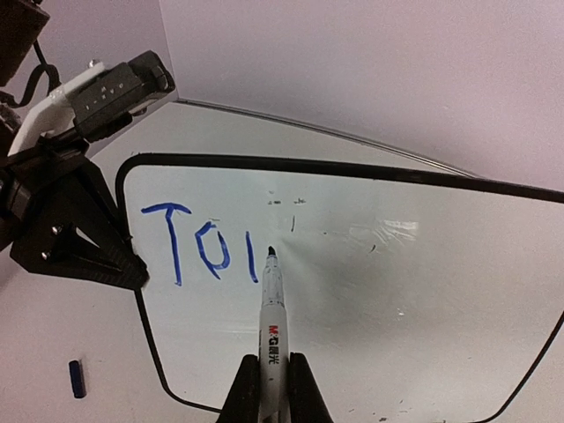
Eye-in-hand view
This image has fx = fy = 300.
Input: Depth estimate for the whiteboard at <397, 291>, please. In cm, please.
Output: 15.3 cm from the camera.
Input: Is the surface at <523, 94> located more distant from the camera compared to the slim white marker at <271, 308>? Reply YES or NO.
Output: YES
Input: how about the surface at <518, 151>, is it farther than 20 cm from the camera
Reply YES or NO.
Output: YES
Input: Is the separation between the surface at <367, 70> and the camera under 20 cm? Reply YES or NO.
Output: NO
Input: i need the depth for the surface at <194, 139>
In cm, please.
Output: Depth: 56.5 cm.
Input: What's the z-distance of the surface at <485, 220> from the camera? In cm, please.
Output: Depth: 13.1 cm.
